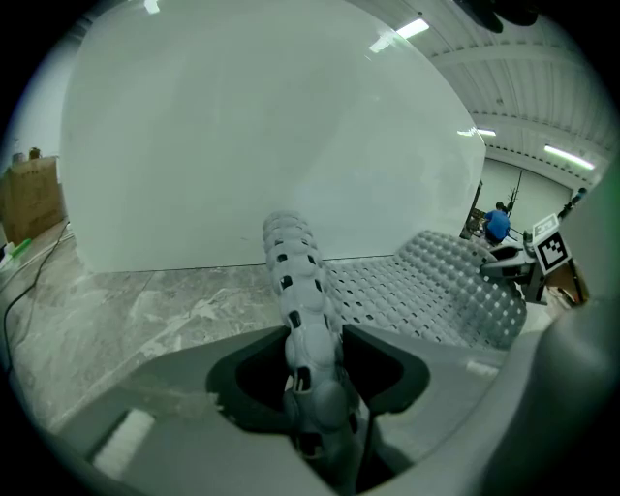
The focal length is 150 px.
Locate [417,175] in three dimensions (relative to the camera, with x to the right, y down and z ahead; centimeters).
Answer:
(25.5, -18.6, 29.4)

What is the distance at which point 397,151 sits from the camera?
0.796ft

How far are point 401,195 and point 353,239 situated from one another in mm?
163

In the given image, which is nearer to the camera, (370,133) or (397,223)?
(370,133)

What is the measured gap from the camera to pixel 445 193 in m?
0.373

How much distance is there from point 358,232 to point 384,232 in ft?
0.272

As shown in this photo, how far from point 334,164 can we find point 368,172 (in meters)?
0.075

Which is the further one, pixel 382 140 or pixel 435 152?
pixel 435 152

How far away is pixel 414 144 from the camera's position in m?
0.246

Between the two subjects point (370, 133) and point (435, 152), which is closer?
point (370, 133)

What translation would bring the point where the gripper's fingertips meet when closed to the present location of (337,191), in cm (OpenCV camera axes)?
(3.4, -16.0, 13.8)

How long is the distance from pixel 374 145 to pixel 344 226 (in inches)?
6.55

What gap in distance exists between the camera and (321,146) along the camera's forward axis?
19.9 cm

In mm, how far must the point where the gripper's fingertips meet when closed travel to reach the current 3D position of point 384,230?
308

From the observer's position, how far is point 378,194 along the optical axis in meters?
0.282

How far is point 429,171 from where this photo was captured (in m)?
0.302

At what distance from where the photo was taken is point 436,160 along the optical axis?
28.9cm

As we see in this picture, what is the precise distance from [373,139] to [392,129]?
5.7cm

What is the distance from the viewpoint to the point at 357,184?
0.254 meters

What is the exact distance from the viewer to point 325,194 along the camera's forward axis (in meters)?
0.243

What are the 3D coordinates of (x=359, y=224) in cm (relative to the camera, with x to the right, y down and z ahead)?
(10.0, -5.8, 30.7)

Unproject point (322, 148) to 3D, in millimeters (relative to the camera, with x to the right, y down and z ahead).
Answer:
(12, -160, 200)

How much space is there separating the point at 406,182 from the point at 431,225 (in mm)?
245
